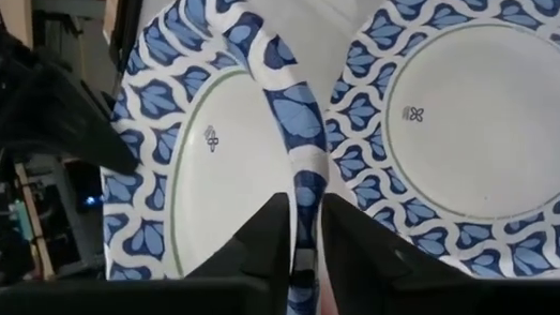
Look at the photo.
Camera-to-surface at (341, 250) range? I need it in cm. Leave out the unit.
8.4

Check which of the surface at (399, 251) and the surface at (148, 92) is farther from the camera.
surface at (148, 92)

what is distance between the surface at (541, 212) and the surface at (399, 251)
I need it in cm. Leave out the unit.
16.7

Which has the larger depth value, the surface at (241, 168) or the surface at (380, 259)?
surface at (241, 168)

What distance separates the surface at (177, 41) from the camera? I need it in cm. Leave out the unit.
19.7

Depth reading at the surface at (541, 212)? I need it in cm. Leave out the unit.
18.8

need distance the surface at (177, 41) to the surface at (380, 259)
I need it in cm. Leave out the unit.
17.5

